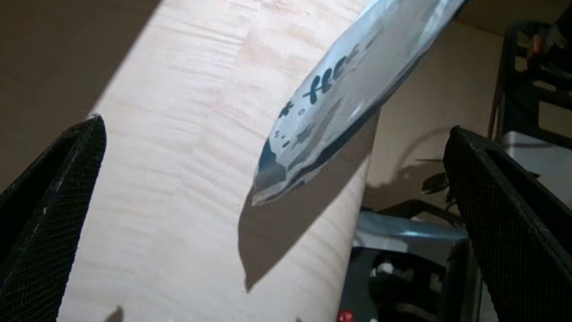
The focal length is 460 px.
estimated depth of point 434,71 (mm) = 1533
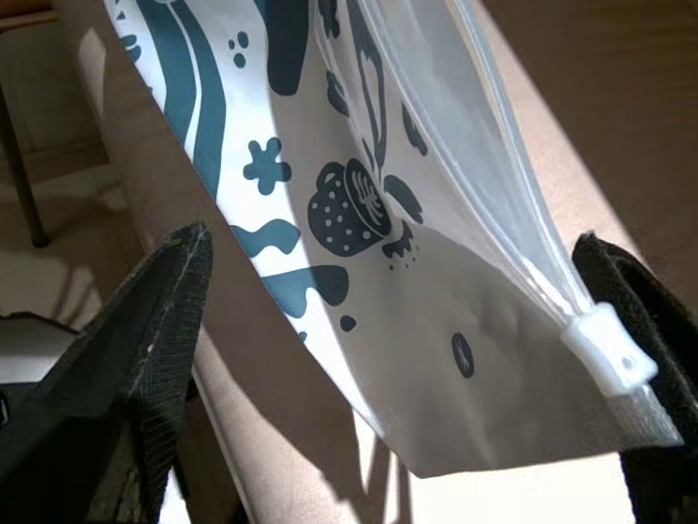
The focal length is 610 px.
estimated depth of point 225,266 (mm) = 257
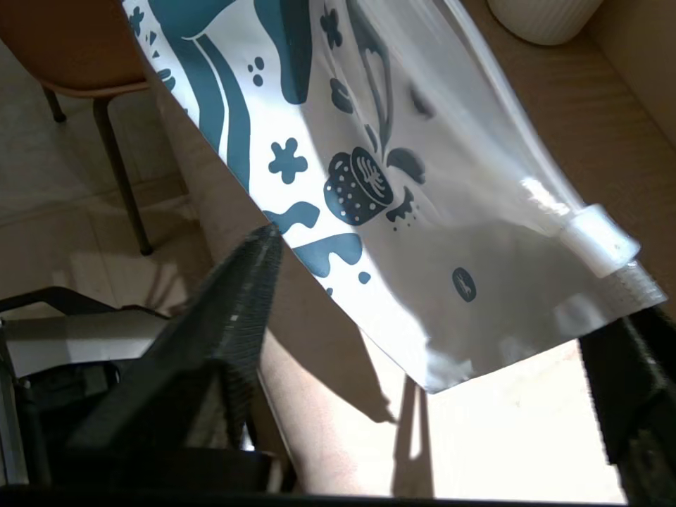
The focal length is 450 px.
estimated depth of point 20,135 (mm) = 1136
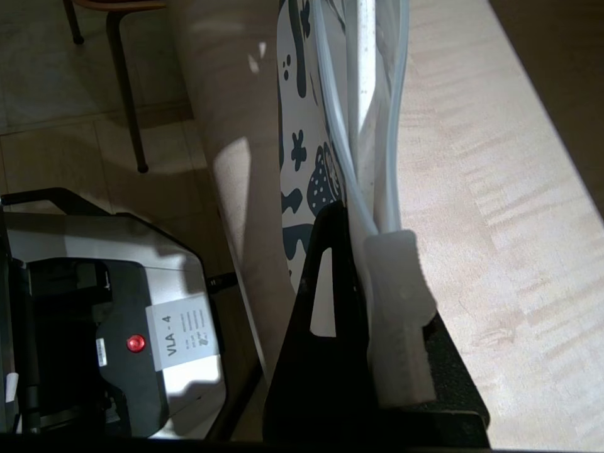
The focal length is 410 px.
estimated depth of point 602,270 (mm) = 231
